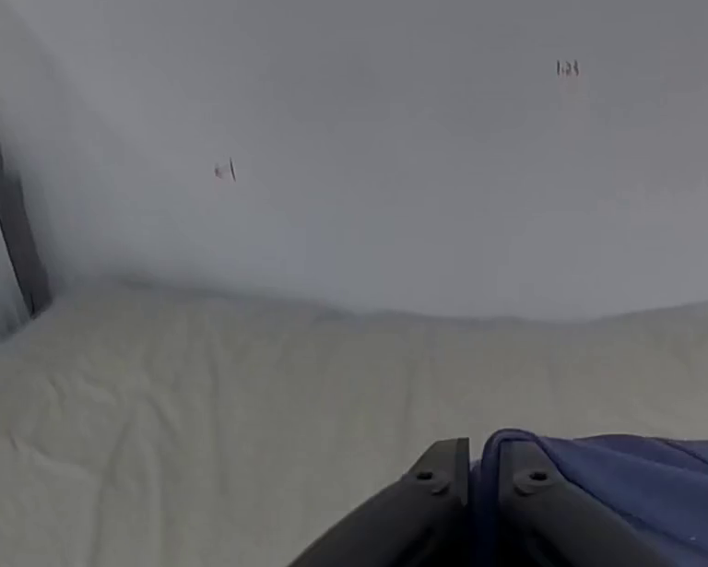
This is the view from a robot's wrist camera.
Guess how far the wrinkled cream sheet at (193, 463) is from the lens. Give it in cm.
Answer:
About 69.7 centimetres.
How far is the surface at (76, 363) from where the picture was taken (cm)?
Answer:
Close to 90.7 centimetres.
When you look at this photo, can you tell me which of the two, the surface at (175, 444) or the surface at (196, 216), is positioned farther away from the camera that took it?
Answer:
The surface at (196, 216) sits farther back.
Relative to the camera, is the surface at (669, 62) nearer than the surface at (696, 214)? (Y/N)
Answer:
Y
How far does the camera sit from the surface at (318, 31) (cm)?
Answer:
I'd say 84.5 centimetres.
